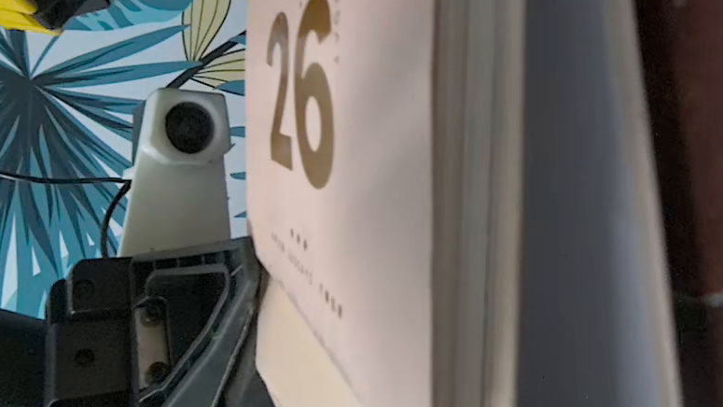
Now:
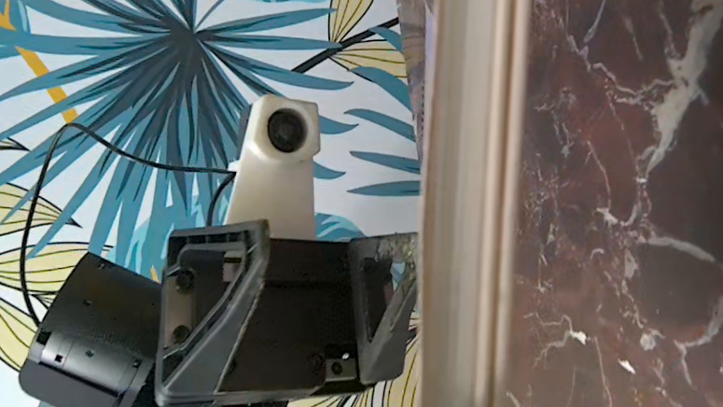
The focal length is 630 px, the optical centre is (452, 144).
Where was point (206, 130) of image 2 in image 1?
[64, 183]
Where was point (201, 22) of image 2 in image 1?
[36, 66]
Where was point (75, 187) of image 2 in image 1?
out of view
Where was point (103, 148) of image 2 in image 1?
out of view
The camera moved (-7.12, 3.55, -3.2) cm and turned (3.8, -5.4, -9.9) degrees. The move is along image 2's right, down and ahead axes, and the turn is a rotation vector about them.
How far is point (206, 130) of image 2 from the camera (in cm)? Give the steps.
Same point in image 1: (64, 183)
Lens distortion: small
With the camera's turn undone = (64, 183) rotated by (-3.8, 5.4, 9.9) degrees = (136, 163)
Parallax in x = 136 - 206 = -70 px
Pixels from centre = 136 - 452 = -316 px
Depth = (focal length * move right - pixels from centre * move ahead) / parallax = (630 * (-7.12) - (-316) * (-3.2)) / (-70) = (-4485.6 - 1011.2) / (-70) = -5496.8 / (-70) = 78.5 cm
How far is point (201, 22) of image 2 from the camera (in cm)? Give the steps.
Same point in image 1: (36, 66)
Lens distortion: small, but non-square pixels can throw off triangulation
Estimated depth: about 80.6 cm
